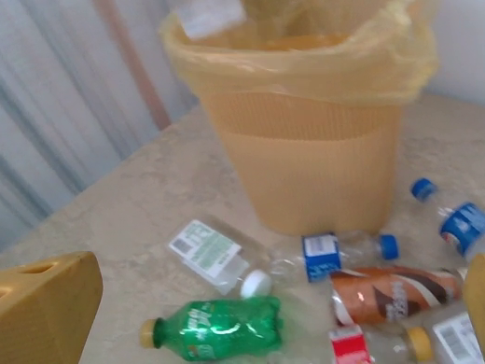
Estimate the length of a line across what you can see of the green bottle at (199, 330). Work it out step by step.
Real span: about 15.8 cm
Edges: (141, 335), (282, 325)
Span in the image = sqrt((282 - 141)^2 + (335 - 325)^2) = 141 px
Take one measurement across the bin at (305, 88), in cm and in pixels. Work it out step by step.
Real span: about 22.0 cm
Edges: (191, 88), (421, 88)
Span in the image = 421 - 191 = 230 px
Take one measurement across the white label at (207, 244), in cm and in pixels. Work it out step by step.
Real span: about 5.3 cm
Edges: (190, 264), (218, 232)
Span in the image = sqrt((218 - 190)^2 + (264 - 232)^2) = 43 px
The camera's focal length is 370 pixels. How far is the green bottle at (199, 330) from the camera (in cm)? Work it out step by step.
Depth = focal length * real span / span in the image = 370 * 15.8 / 141 = 41.5 cm
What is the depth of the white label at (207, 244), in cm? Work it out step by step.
Depth = focal length * real span / span in the image = 370 * 5.3 / 43 = 45.6 cm
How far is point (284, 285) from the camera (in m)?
0.458
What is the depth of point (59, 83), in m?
0.663
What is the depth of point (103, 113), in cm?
74.4
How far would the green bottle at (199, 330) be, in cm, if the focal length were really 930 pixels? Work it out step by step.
Depth = focal length * real span / span in the image = 930 * 15.8 / 141 = 104.2 cm
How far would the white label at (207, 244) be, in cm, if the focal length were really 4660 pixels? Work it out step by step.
Depth = focal length * real span / span in the image = 4660 * 5.3 / 43 = 574.4 cm
